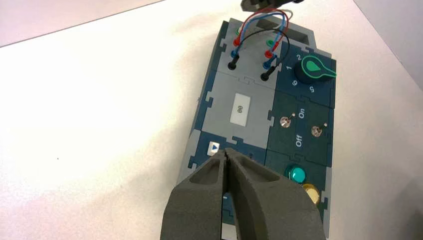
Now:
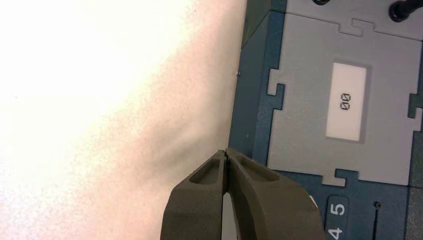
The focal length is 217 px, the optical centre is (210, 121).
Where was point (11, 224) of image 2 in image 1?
[65, 172]
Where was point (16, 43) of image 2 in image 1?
[97, 78]
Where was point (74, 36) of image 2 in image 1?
[127, 79]
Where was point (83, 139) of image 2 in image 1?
[118, 132]
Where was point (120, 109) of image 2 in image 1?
[142, 120]
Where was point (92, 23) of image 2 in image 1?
[138, 75]
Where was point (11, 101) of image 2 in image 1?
[85, 105]
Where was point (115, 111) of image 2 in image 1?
[139, 121]
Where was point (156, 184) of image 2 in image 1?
[153, 165]
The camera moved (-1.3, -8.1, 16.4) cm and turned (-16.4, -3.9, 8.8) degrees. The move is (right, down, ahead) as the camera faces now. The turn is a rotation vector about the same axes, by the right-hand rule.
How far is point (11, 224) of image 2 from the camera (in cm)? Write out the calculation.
Match in image 1: (65, 172)
Lens distortion: small
With the camera's turn undone = (65, 172) rotated by (16.4, 3.9, -8.8) degrees = (94, 127)
Shift in y = 127 - 224 = -97 px
Pixels from centre = 127 - 121 = 6 px
Depth = (focal length × move down - pixels from centre × move ahead) / shift = (217 × (-8.1) - 6 × 16.4) / (-97) = (-1757.7 - 98.4) / (-97) = -1856.1 / (-97) = 19.1 cm
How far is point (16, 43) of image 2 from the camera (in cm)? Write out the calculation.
Match in image 1: (97, 78)
Lens distortion: small
With the camera's turn undone = (97, 78) rotated by (16.4, 3.9, -8.8) degrees = (96, 29)
Shift in x = 96 - 16 = 80 px
Pixels from centre = 96 - 210 = -114 px
Depth = (focal length × move right - pixels from centre × move ahead) / shift = (217 × (-1.3) - (-114) × 16.4) / 80 = (-282.1 - (-1869.6)) / 80 = 1587.5 / 80 = 19.8 cm
